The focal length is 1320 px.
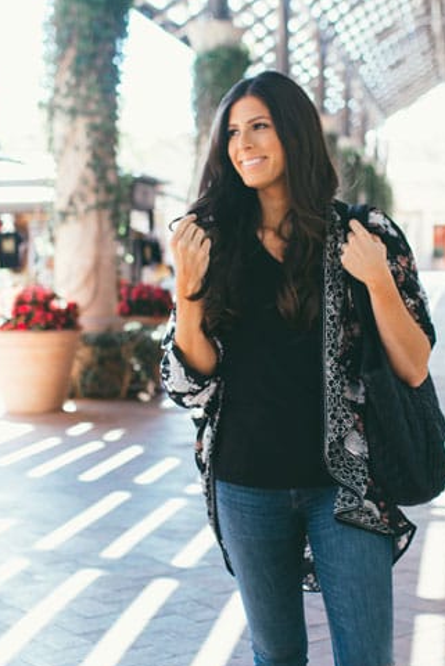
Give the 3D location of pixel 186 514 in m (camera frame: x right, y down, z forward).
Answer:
(-0.17, 0.85, 6.26)

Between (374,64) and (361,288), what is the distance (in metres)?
37.8

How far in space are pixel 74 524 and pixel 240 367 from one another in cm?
383

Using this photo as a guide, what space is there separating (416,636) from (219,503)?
2.05 metres

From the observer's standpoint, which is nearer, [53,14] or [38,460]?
[38,460]

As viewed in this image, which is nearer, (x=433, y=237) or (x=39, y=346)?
(x=39, y=346)

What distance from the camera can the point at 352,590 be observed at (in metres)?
2.30

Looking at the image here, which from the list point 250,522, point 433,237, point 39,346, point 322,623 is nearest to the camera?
point 250,522

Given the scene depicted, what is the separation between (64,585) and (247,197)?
9.24ft

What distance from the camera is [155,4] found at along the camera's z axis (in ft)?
74.2

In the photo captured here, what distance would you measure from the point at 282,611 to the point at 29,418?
7.71 m

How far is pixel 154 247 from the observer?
1766 cm

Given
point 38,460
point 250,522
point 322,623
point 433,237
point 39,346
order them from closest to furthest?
point 250,522 → point 322,623 → point 38,460 → point 39,346 → point 433,237

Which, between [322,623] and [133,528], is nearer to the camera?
[322,623]

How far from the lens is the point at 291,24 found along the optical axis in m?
28.2

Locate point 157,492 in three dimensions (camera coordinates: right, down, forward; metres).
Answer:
(-0.33, 0.82, 6.84)

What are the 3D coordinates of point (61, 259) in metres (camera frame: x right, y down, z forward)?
(-1.36, -0.63, 11.24)

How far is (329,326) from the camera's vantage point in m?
2.31

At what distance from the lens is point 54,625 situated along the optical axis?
14.4ft

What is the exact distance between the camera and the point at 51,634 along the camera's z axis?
4.29 m

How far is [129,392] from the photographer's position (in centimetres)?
1135

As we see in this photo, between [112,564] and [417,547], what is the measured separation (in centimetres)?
128

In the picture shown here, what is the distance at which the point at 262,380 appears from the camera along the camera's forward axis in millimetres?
2342
